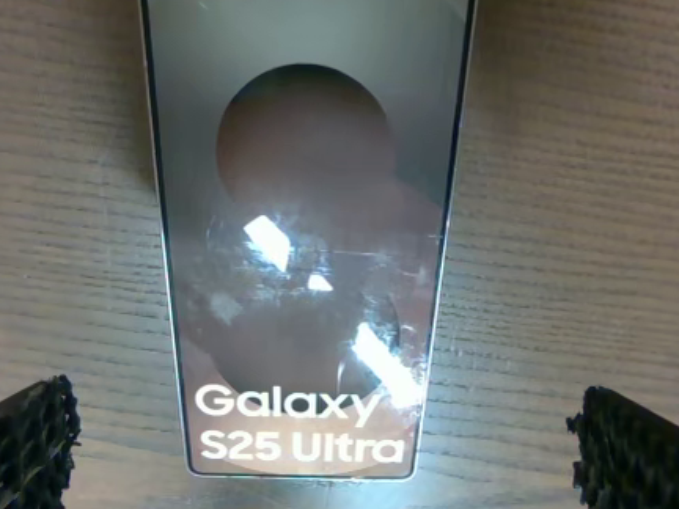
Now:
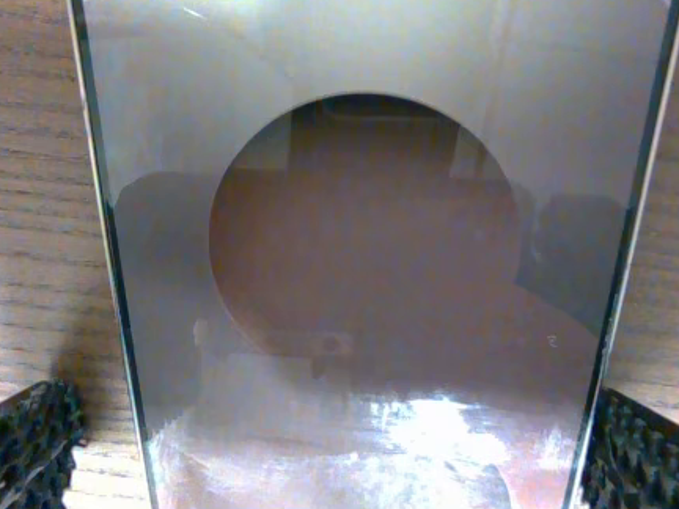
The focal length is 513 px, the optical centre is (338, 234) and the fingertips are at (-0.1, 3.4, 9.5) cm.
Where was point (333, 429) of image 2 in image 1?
[288, 273]
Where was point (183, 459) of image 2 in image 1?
[196, 294]
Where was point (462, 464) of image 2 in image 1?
[367, 294]
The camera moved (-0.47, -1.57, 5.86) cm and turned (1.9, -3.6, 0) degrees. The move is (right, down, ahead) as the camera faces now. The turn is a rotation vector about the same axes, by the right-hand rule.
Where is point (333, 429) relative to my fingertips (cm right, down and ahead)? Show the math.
In image 1: (288, 273)
Lens distortion: small
Without the rotation = (288, 273) rotated by (-1.9, 3.6, 0) degrees = (320, 290)
Parallax in y = 290 - 429 = -139 px
Pixels from centre = 290 - 234 = 56 px
Depth = (focal length × move down - pixels from centre × move ahead) / parallax = (513 × (-1.57) - 56 × 5.86) / (-139) = (-805.41 - 328.16) / (-139) = -1133.57 / (-139) = 8.2 cm
Right of the camera = (x - centre x) × depth / focal length = (333 - 338) × 8.2 / 513 = -0.1 cm
Down from the camera = (y - centre y) × depth / focal length = (429 - 234) × 8.2 / 513 = 3.1 cm
Offset = (right, down, depth) - fingertips = (-0.1, 3.1, 8.2) - (-0.1, 3.4, 9.5) = (0.0, -0.3, -1.3) cm
Would the fingertips close on that exact spot? yes
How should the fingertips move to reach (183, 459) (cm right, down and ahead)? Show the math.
In image 1: (196, 294)
Lens distortion: small
Without the rotation = (196, 294) rotated by (-1.9, 3.6, 0) degrees = (230, 310)
Parallax in y = 310 - 459 = -149 px
Pixels from centre = 310 - 234 = 76 px
Depth = (focal length × move down - pixels from centre × move ahead) / parallax = (513 × (-1.57) - 76 × 5.86) / (-149) = (-805.41 - 445.36) / (-149) = -1250.77 / (-149) = 8.4 cm
Right of the camera = (x - centre x) × depth / focal length = (183 - 338) × 8.4 / 513 = -2.5 cm
Down from the camera = (y - centre y) × depth / focal length = (459 - 234) × 8.4 / 513 = 3.7 cm
Offset = (right, down, depth) - fingertips = (-2.5, 3.7, 8.4) - (-0.1, 3.4, 9.5) = (-2.4, 0.3, -1.1) cm
Would the fingertips close on that exact spot? maybe
